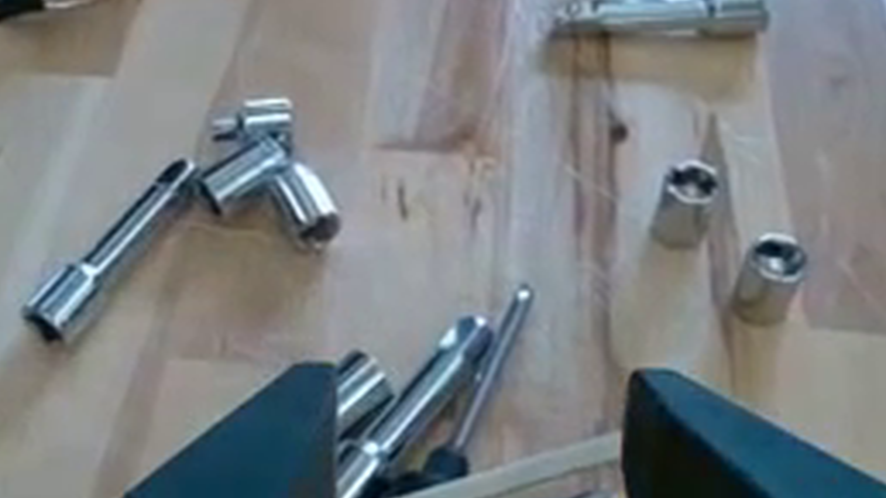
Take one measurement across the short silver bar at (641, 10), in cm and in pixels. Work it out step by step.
Actual size ~ 6.8 cm
Edges: (564, 10), (767, 10)
Size in pixels = 767 - 564 = 203 px
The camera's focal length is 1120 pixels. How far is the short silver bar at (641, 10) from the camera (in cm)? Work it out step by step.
Distance = focal length * actual size / size in pixels = 1120 * 6.8 / 203 = 37.5 cm
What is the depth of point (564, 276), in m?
0.322
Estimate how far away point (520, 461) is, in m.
0.266
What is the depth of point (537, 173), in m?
0.347
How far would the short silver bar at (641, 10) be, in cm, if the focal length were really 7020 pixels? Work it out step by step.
Distance = focal length * actual size / size in pixels = 7020 * 6.8 / 203 = 235.2 cm
